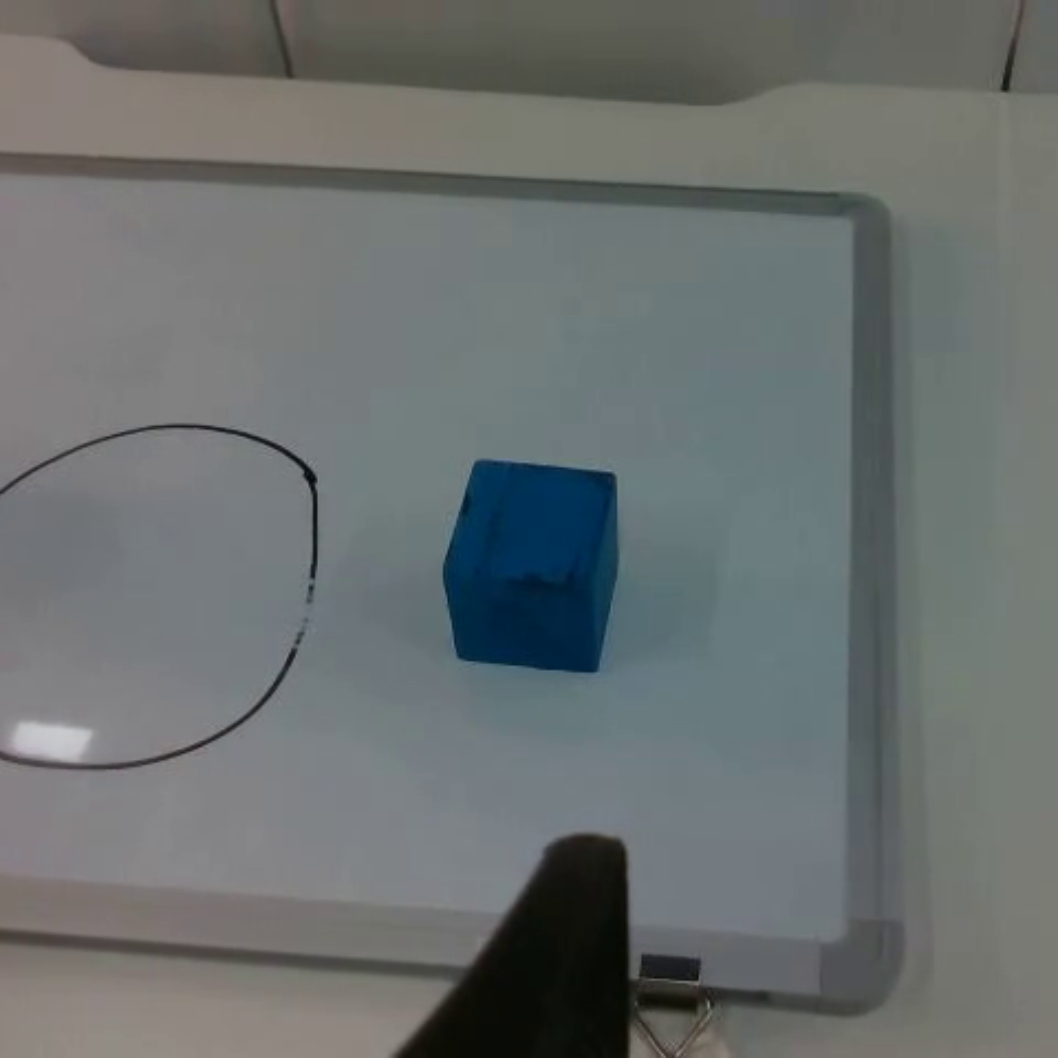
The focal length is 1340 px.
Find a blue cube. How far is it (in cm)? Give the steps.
Pixel: (536, 565)
Edge pixels: (520, 665), (541, 466)
Span in the image = sqrt((541 - 520)**2 + (665 - 466)**2) = 200 px
Physical span ~ 6.8 cm
Distance from the camera = focal length * physical span / span in the image = 1340 * 6.8 / 200 = 45.6 cm
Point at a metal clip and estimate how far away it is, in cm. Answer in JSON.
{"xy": [677, 984], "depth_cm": 38.4}
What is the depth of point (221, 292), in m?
0.593
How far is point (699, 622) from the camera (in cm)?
47.3
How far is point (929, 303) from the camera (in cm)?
59.6
